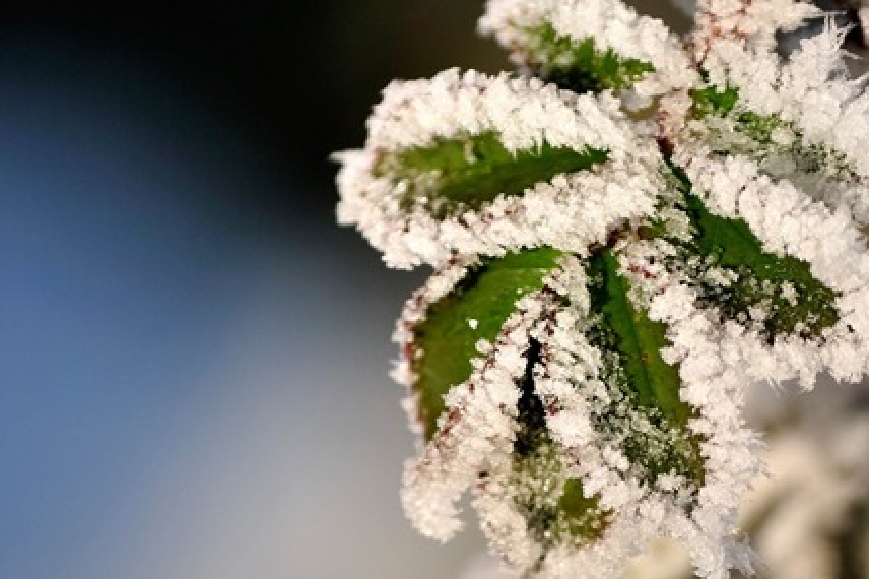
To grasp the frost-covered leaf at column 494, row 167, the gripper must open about 0.011 m.
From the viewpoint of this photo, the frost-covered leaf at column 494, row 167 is 0.128 m away.
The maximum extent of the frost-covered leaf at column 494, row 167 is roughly 0.021 m.
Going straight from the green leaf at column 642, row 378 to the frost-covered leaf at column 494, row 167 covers 0.018 m.
